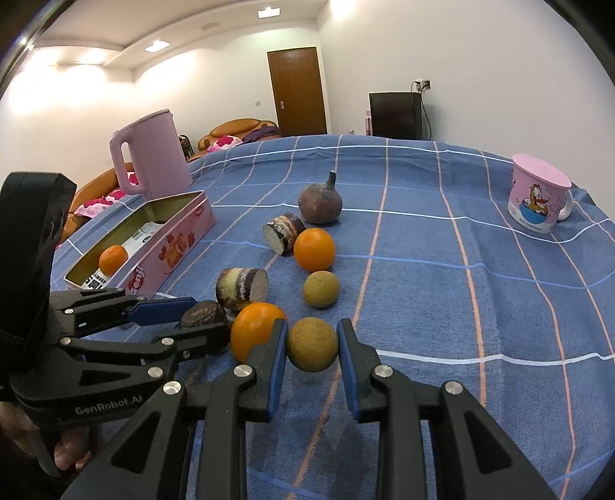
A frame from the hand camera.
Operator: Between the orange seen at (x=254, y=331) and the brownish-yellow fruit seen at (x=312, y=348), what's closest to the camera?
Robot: the brownish-yellow fruit
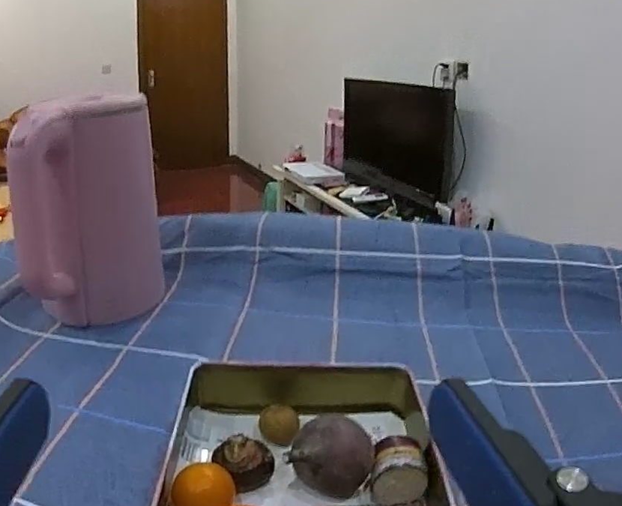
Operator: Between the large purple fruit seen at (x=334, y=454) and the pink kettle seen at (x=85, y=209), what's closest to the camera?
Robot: the large purple fruit
